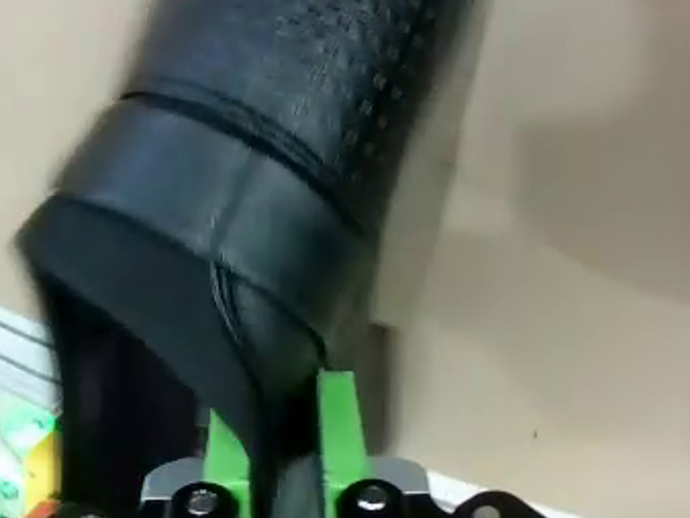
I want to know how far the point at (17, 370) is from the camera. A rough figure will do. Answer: 20 in.
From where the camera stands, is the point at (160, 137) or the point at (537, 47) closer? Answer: The point at (160, 137).
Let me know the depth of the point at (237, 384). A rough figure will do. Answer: 5 in.
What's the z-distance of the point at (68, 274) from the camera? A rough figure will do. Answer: 5 in.
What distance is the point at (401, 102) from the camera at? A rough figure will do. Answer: 6 in.
